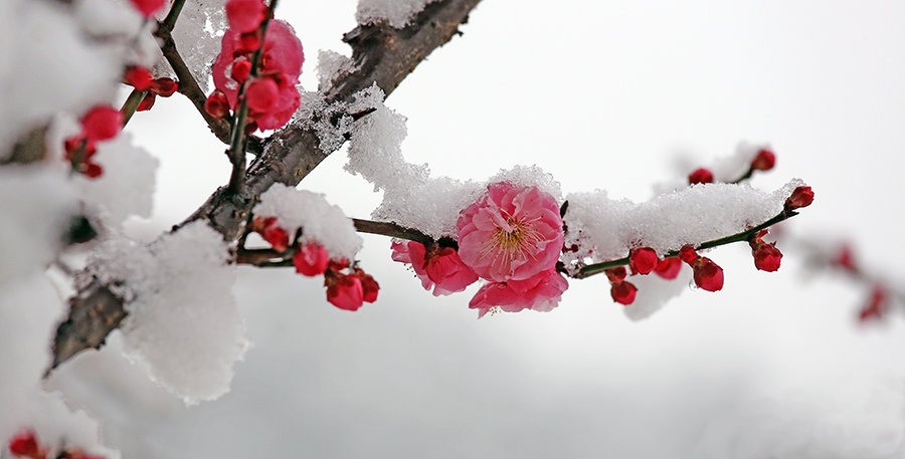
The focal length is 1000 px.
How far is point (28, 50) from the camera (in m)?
0.180
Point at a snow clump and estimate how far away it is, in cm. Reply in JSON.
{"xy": [177, 308], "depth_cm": 20.1}
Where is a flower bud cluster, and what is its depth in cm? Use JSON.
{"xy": [321, 263], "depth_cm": 20.8}
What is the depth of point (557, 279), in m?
0.265
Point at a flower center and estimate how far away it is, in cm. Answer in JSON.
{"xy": [513, 242], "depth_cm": 26.6}
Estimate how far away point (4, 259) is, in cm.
18.2
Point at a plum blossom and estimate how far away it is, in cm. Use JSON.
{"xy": [269, 73], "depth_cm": 21.9}
